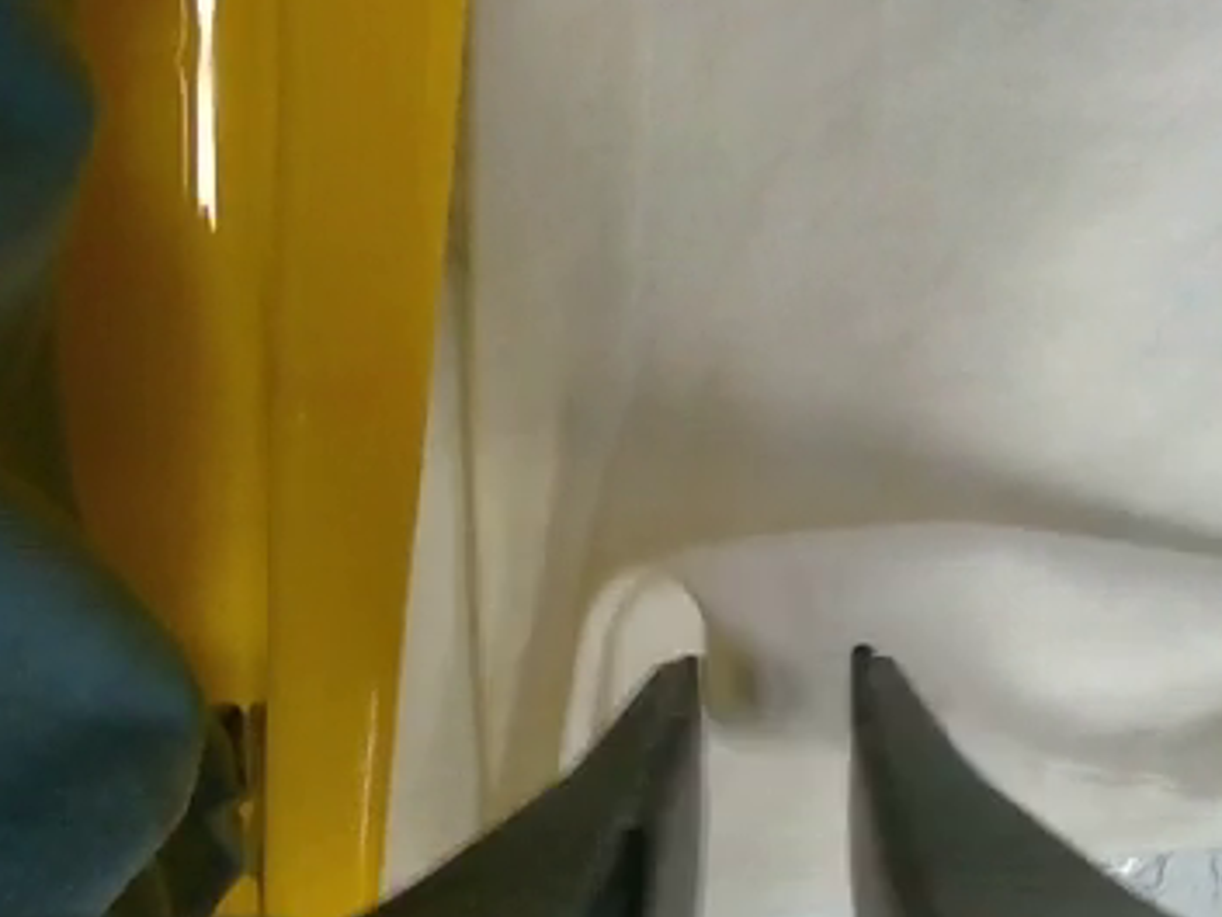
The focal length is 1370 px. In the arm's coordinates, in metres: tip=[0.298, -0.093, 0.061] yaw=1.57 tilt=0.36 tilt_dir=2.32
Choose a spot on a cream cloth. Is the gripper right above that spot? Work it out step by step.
Cream cloth: at (1216, 126)
Spot straight below the gripper: (672, 430)
Gap right in the image: about 0.077 m
Gap up in the image: about 0.036 m
Image right, in the arm's axes = (cos(yaw), sin(yaw)) = (cos(1.57), sin(1.57)) = (0.001, 1.000)
Image up, in the arm's axes = (-sin(yaw), cos(yaw)) = (-1.000, 0.001)
Move = gap right * image right + gap up * image up = 0.077 * (0.001, 1.000) + 0.036 * (-1.000, 0.001) = (-0.036, 0.077) m
Goal = tip + move = (0.298, -0.093) + (-0.036, 0.077) = (0.262, -0.016) m
Length of the move = sqrt((-0.036)^2 + 0.077^2) = 0.085 m
Lined up (within 0.02 m)? 0.085 >= 0.02, so no
